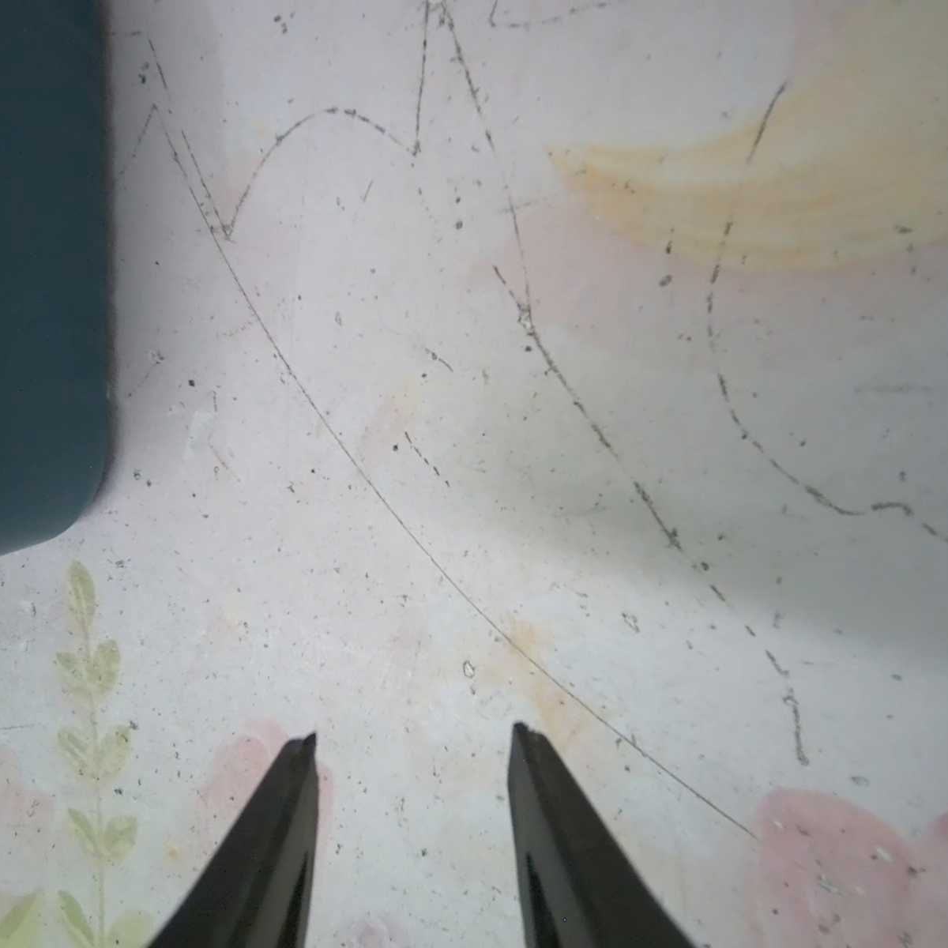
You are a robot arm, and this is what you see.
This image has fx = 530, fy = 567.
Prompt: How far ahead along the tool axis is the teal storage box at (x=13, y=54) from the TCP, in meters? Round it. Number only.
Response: 0.13

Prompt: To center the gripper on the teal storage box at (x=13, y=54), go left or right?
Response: left

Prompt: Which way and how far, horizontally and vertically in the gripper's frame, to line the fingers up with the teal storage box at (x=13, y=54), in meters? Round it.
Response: 0.12 left, then 0.12 up

